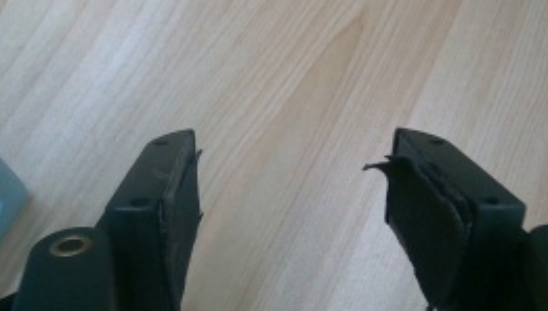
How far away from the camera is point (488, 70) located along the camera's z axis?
212 millimetres

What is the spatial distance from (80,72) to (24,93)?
0.071 feet

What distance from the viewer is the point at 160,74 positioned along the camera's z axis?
0.18 metres

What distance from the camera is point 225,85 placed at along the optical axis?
18.4 cm

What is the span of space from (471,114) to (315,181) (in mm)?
79

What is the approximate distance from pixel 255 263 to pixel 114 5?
0.390 ft

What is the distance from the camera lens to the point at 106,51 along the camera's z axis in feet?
0.59

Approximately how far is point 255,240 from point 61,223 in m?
0.07

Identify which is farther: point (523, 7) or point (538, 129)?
point (523, 7)

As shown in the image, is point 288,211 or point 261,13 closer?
point 288,211

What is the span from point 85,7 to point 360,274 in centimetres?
15.1

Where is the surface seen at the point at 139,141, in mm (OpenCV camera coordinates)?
(-50, -5, 169)

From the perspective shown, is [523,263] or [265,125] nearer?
[523,263]

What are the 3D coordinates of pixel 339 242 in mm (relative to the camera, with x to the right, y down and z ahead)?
(24, 33, 169)

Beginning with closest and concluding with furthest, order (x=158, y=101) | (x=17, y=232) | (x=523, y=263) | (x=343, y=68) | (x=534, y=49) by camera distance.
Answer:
(x=523, y=263)
(x=17, y=232)
(x=158, y=101)
(x=343, y=68)
(x=534, y=49)

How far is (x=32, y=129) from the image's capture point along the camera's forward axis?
0.16 meters

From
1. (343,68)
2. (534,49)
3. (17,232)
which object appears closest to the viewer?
(17,232)

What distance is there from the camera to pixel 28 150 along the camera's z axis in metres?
0.16

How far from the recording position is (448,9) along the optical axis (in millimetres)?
220

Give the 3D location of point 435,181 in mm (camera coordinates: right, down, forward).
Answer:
(31, 5, 87)

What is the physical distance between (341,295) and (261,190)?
4.8 cm

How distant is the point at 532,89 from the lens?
0.697 feet

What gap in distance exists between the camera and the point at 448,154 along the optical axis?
0.308 ft
